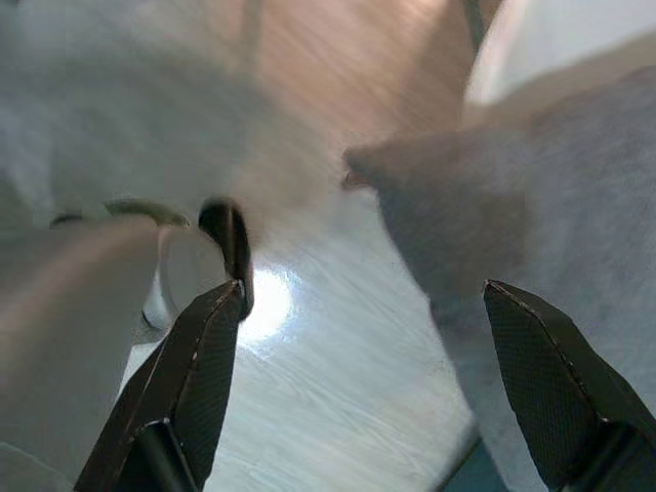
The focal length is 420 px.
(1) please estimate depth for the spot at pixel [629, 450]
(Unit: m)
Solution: Roughly 0.067 m.
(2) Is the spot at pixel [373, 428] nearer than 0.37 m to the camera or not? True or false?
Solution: false
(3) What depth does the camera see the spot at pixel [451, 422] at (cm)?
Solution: Roughly 67.9 cm from the viewpoint.
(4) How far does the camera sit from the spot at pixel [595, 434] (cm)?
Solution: It's about 6.9 cm away.
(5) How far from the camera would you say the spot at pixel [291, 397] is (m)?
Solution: I'd say 0.663 m.
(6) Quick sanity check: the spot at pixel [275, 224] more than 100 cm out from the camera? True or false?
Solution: false
